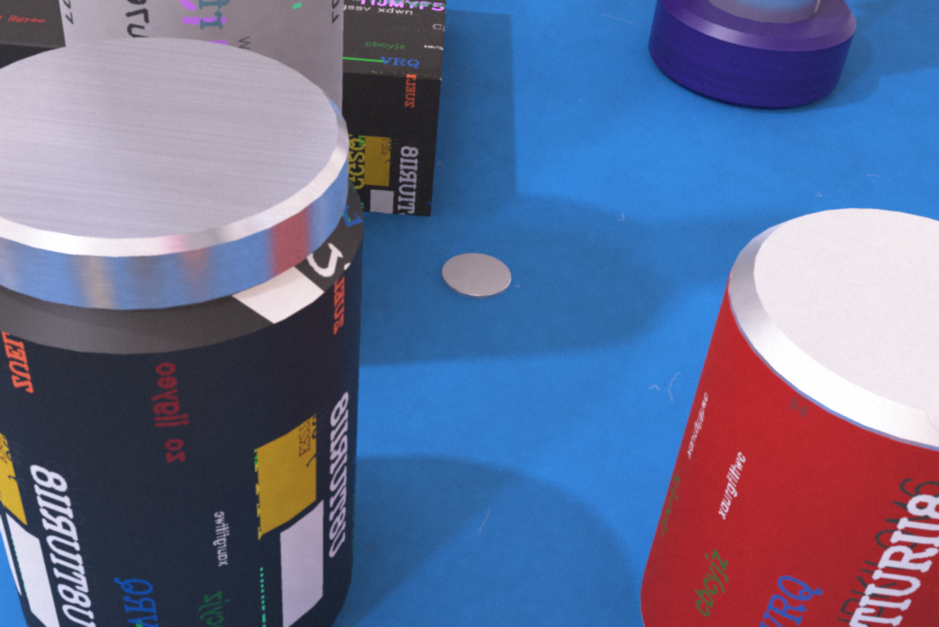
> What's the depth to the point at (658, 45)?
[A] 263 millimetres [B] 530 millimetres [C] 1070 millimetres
B
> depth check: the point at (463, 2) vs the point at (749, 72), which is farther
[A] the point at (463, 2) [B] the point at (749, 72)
A
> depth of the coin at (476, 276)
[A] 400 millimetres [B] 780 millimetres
A
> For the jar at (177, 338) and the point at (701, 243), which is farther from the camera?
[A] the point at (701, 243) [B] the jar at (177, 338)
A
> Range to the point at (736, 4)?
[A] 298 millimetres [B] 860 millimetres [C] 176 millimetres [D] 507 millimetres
D
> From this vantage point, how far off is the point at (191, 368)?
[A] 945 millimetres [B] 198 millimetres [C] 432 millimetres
B
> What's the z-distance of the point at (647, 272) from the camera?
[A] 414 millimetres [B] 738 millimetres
A
